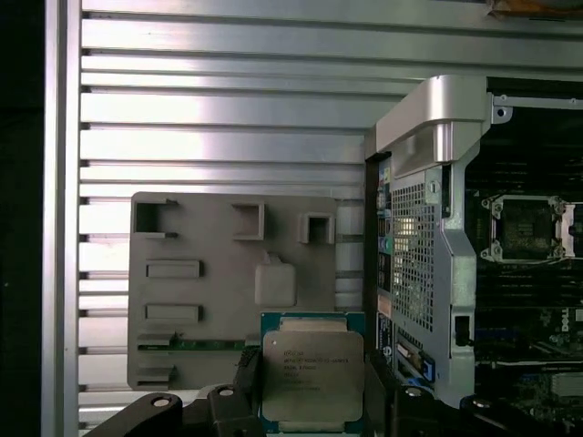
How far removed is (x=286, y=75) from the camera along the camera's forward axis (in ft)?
1.299

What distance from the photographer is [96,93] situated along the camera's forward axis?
38.5cm

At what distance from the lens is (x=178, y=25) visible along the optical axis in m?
0.388

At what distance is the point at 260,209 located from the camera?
0.348m

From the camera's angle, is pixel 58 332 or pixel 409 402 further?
pixel 58 332

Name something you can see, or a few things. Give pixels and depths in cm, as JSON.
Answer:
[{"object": "cpu", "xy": [311, 383], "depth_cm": 15.1}, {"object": "grey fixture plate", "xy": [210, 301], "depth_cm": 38.2}, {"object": "socket", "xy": [525, 227], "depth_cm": 39.3}]

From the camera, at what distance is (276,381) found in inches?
5.96

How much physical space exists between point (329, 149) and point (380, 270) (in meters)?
0.142

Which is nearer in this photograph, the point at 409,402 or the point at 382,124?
the point at 409,402

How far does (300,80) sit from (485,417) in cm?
36.7

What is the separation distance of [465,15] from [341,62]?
0.156m

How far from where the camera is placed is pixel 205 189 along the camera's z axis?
0.390 m

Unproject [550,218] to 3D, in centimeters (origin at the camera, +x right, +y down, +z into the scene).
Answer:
(28.7, -0.5, 39.4)

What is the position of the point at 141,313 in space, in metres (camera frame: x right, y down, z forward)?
(-0.152, 0.092, 0.367)

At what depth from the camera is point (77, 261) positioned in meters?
0.380

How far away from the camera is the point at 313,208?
39.2 cm

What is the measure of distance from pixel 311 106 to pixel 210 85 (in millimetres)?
111

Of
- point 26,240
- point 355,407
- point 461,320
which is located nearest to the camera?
point 355,407
